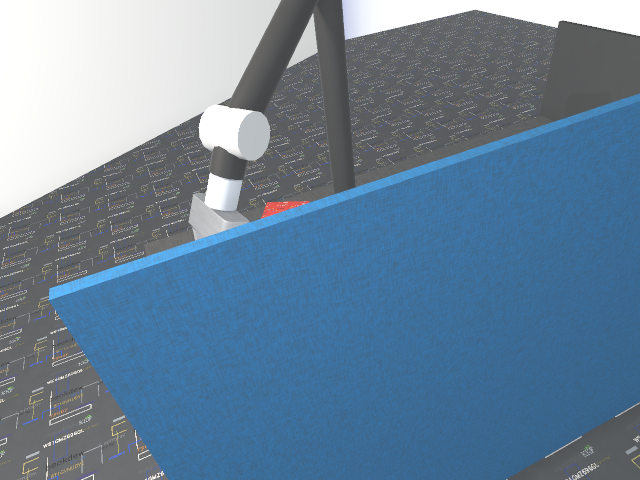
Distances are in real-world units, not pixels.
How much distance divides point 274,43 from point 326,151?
8.589 ft

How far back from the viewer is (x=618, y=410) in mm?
1529

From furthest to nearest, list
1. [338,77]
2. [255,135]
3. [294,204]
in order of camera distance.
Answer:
1. [294,204]
2. [338,77]
3. [255,135]

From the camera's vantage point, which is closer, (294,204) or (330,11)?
(330,11)

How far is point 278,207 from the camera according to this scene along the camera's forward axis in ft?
5.178

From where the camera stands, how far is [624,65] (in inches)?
61.65

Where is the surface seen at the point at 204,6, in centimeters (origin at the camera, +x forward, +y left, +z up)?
(390.9, 100.0, 202.2)

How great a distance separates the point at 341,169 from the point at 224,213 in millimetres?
416

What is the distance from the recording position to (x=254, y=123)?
693mm

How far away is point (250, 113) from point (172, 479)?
58.5 cm

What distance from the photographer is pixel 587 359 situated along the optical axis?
1.166 meters

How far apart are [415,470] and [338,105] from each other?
0.878 m

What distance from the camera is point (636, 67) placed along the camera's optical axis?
60.29 inches

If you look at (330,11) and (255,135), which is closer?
(255,135)

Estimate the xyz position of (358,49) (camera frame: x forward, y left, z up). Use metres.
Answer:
(5.302, -0.452, 2.238)

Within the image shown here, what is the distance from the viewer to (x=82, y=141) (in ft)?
11.049

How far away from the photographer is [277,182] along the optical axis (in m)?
3.047

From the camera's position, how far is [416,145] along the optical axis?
3.259 metres

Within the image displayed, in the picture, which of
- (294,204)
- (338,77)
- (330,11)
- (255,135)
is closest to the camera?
(255,135)

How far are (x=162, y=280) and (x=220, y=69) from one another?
4.155 metres

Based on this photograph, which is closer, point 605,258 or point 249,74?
point 249,74

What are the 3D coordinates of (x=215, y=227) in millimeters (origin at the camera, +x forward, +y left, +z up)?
(727, 168, 20)

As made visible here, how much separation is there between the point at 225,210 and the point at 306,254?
0.224 metres
